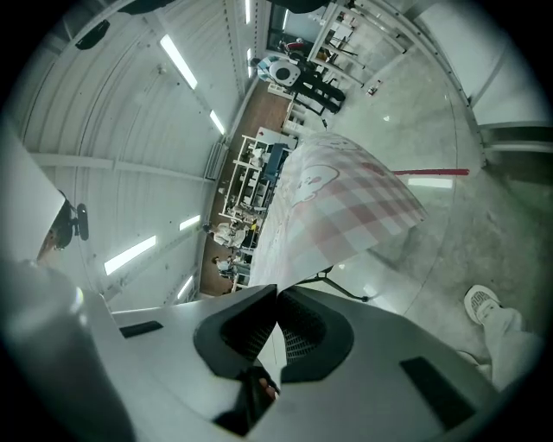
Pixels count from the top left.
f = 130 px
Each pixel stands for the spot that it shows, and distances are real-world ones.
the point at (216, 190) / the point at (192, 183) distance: 114 cm
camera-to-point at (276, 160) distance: 250 cm
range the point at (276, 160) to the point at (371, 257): 242 cm
